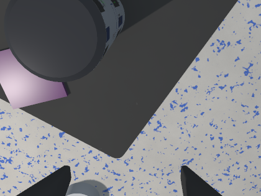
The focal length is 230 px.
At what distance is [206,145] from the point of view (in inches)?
11.79

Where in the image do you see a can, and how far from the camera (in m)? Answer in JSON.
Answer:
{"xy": [61, 28], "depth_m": 0.118}

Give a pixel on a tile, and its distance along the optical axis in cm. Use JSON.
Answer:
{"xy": [23, 81], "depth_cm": 27.2}

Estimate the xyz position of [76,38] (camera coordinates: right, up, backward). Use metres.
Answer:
(-0.027, 0.031, -0.119)

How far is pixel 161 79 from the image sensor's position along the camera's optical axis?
0.873 ft

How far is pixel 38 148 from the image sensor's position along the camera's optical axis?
31.4 cm

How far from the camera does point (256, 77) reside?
0.259m

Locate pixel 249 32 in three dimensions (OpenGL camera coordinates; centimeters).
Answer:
(12.8, 7.0, -24.0)

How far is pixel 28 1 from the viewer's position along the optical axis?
4.46 inches

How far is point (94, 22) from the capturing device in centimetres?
11.6

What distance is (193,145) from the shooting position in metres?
0.301

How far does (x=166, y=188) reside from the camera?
1.086 ft
